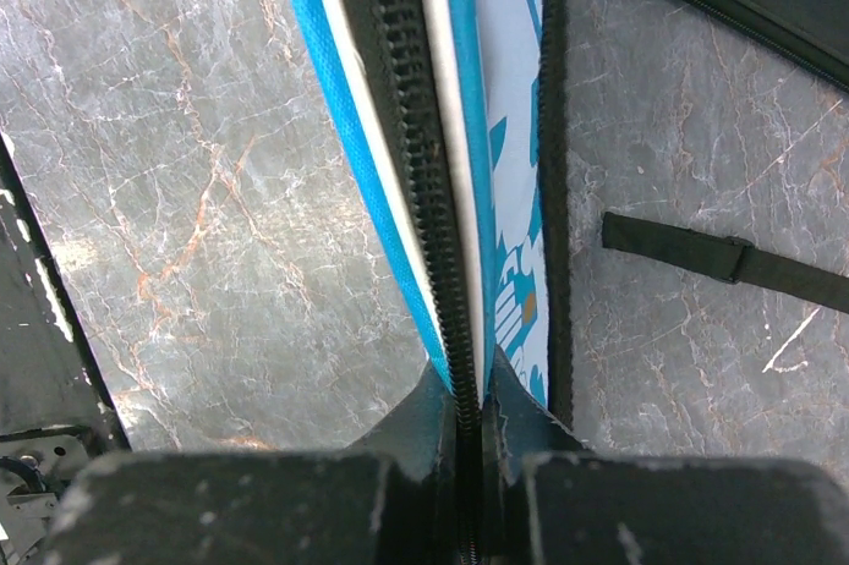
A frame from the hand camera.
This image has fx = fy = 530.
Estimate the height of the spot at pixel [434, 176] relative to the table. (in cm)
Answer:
~18.9 cm
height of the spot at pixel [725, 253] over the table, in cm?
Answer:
~0.0 cm
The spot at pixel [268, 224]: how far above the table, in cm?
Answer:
~0.0 cm
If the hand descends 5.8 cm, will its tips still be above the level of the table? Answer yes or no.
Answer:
yes
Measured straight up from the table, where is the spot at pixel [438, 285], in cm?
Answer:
~18.5 cm
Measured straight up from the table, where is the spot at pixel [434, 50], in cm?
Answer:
~19.2 cm
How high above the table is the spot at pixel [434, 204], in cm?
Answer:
~18.8 cm
